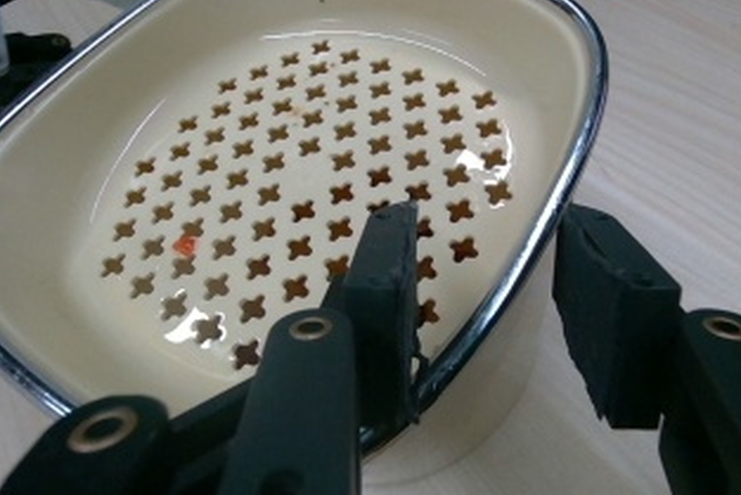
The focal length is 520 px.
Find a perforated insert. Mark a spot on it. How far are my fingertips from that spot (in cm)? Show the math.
Where the fingertips would meet: pixel (482, 240), depth ≈ 11.2 cm
Perforated insert: pixel (332, 133), depth ≈ 16.4 cm
Ahead = object depth − fingertip depth = 16.4 − 11.2 = 5.2 cm
Right of the fingertips ≈ -4.4 cm
Down from the fingertips ≈ -3.1 cm
Distance = √(ahead² + right² + down²) = √(5.2² + (-4.4)² + (-3.1)²) = 7.5 cm
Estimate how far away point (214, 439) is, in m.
0.064
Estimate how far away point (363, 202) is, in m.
0.146
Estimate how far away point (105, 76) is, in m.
0.152
